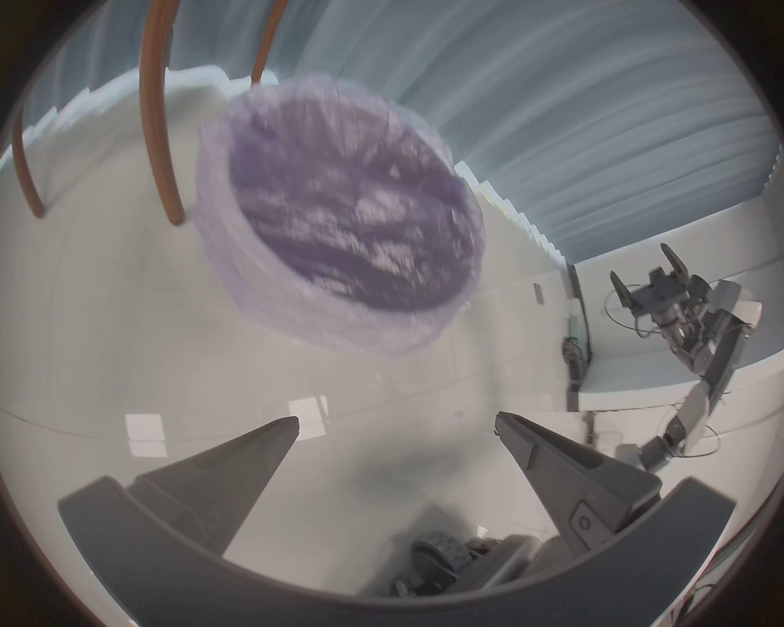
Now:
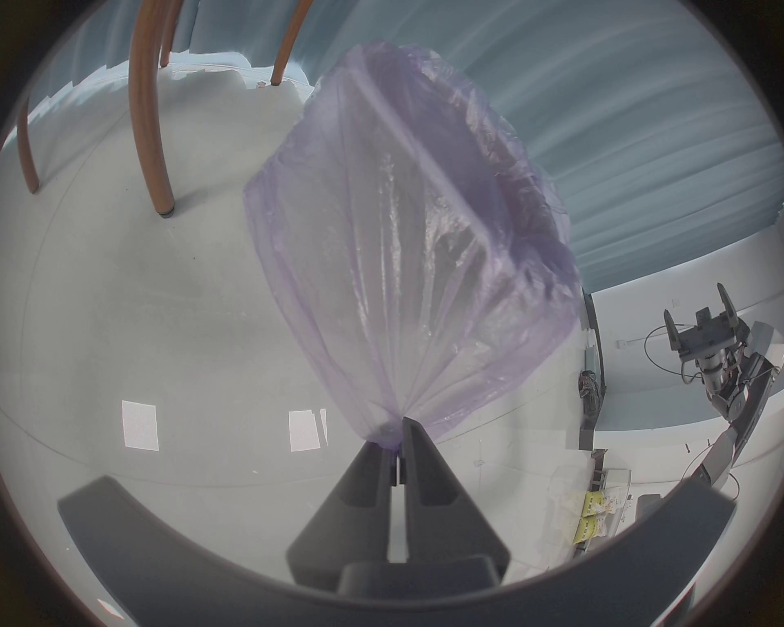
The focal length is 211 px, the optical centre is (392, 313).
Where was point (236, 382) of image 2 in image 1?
[249, 363]
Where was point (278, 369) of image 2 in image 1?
[281, 349]
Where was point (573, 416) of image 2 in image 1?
[560, 380]
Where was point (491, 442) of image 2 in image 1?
[470, 403]
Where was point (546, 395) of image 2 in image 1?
[526, 362]
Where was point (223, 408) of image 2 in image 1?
[241, 385]
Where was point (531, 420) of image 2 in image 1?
[511, 384]
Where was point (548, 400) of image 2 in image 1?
[528, 366]
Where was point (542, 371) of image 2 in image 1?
[520, 340]
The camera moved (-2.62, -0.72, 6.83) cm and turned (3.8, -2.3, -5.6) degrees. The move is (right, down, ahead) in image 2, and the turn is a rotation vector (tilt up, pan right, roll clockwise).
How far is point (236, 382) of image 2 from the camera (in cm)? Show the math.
Match in image 1: (249, 363)
Lens distortion: too large to triangulate
Estimated depth ≈ 18.8 cm
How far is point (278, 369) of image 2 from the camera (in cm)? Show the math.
Match in image 1: (281, 349)
Lens distortion: too large to triangulate
Estimated depth ≈ 21.9 cm
